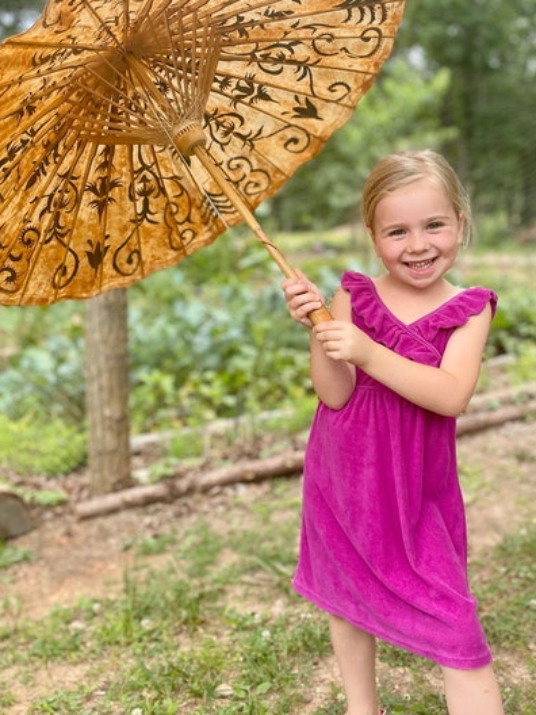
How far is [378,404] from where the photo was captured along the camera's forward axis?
172 centimetres

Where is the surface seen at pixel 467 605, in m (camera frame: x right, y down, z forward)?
(0.45, 0.56, 1.72)

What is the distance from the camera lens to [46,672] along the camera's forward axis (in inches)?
106

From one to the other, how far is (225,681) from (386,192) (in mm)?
1706

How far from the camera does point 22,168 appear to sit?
5.97 ft

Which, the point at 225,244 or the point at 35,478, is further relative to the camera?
the point at 225,244

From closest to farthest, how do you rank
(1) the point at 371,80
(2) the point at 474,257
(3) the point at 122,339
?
(1) the point at 371,80, (3) the point at 122,339, (2) the point at 474,257

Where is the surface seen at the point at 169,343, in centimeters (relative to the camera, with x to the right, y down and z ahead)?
(-70, -11, 540)

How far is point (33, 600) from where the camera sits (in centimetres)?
323

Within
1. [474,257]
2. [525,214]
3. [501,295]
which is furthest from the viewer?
[525,214]

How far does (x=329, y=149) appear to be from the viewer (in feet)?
61.6

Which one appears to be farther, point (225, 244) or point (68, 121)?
point (225, 244)

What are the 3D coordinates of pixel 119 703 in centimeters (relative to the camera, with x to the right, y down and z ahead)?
(-47, 110, 246)

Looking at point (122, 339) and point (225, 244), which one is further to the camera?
point (225, 244)

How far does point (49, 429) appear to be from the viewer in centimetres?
465

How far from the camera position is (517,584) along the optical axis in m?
2.94

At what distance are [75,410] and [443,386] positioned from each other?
3.75 meters

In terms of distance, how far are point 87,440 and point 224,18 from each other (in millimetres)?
3189

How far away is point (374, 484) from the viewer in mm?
1734

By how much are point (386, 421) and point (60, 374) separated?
12.1ft

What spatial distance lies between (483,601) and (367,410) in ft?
4.83

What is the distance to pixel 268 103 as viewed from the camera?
2109 mm

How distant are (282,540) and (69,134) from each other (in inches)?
86.4
